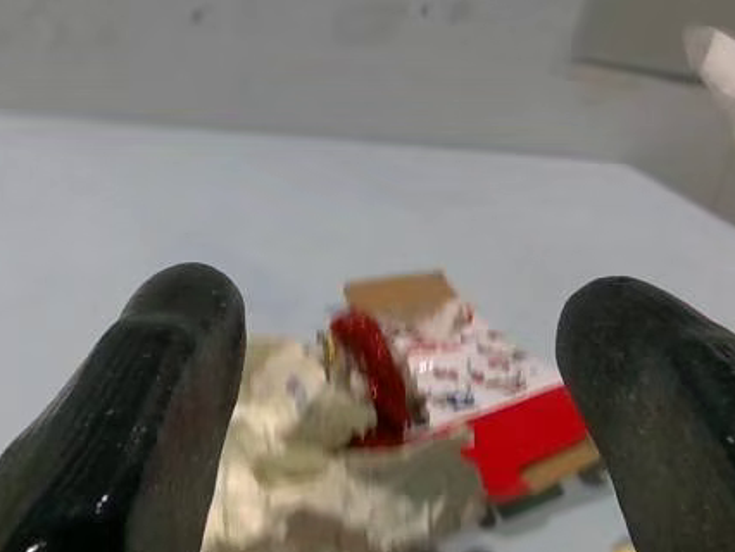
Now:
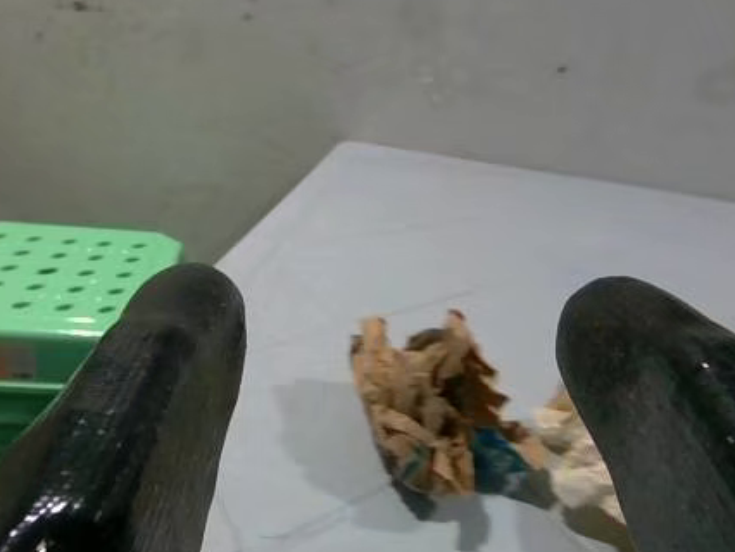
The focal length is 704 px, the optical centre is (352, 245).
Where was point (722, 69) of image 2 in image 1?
[360, 8]
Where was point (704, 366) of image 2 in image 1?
on the gripper
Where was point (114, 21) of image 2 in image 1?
out of view
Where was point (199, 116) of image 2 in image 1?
out of view
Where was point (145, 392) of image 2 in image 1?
on the gripper
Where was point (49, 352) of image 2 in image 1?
out of view
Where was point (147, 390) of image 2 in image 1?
on the gripper
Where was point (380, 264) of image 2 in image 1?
out of view
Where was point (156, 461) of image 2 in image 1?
on the gripper
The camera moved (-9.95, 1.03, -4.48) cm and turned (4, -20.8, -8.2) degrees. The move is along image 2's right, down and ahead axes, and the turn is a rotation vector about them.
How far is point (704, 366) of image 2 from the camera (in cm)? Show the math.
Match in image 1: it moves with the camera, so can't triangulate
Depth by eye ≈ 7.2 cm
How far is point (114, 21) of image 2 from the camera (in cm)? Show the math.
Match in image 1: out of view, so can't triangulate
Depth by eye ≈ 85.2 cm
